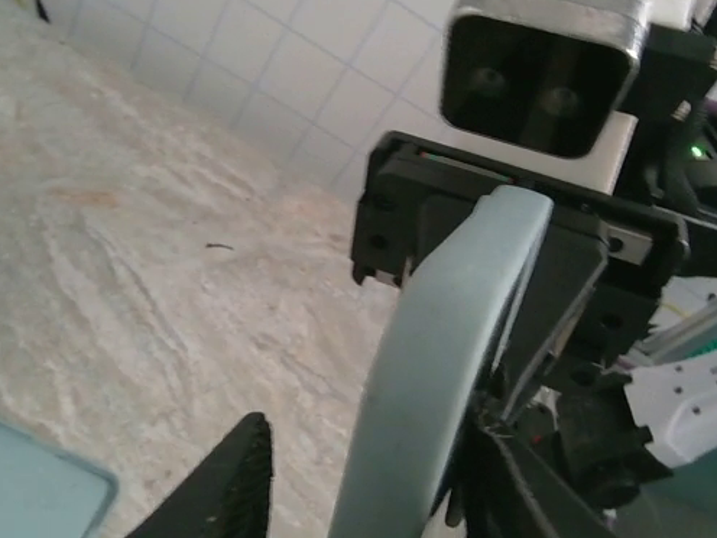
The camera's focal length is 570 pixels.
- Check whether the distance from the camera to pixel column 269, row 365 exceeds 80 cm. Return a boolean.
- False
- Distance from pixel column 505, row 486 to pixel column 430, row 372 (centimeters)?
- 1.7 cm
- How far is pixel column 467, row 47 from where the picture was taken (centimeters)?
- 13.4 cm
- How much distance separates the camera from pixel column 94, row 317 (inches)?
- 16.6 in
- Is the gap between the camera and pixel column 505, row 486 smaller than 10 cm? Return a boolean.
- True
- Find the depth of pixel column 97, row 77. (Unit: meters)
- 0.573 m
